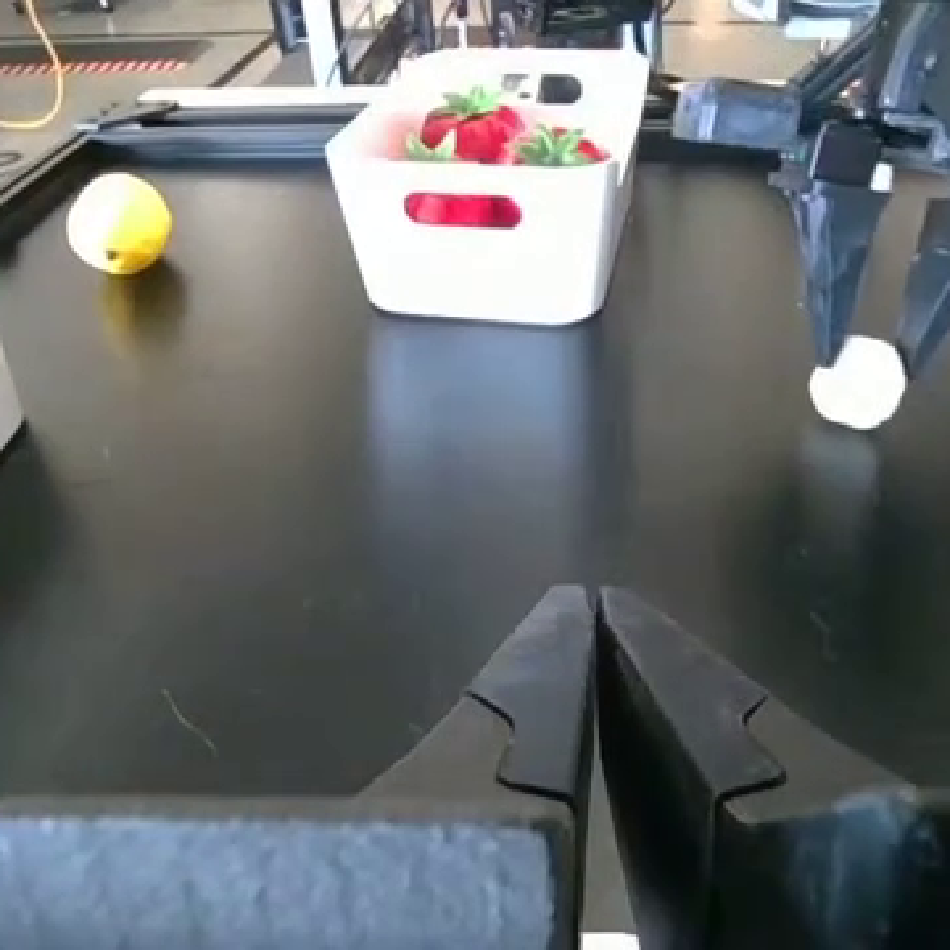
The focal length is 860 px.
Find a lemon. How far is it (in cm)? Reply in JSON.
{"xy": [120, 225], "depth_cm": 46.4}
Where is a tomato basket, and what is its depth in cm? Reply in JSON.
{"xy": [518, 273], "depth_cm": 40.8}
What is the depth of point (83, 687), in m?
0.267
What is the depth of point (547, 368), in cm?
39.4
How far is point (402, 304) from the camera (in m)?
0.433
